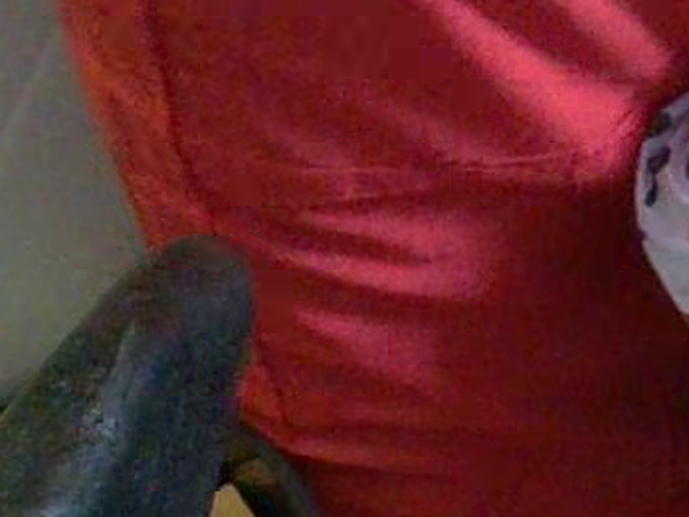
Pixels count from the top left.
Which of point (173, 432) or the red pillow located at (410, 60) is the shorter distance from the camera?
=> The closer one is point (173, 432).
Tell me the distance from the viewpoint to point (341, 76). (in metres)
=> Close to 0.249 metres.
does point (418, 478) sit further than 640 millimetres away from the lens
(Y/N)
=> N
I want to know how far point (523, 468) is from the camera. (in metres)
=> About 0.498 metres from the camera.
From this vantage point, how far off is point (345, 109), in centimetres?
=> 26.3 centimetres or so.
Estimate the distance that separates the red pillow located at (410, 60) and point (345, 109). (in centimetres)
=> My estimate is 2.9 centimetres.
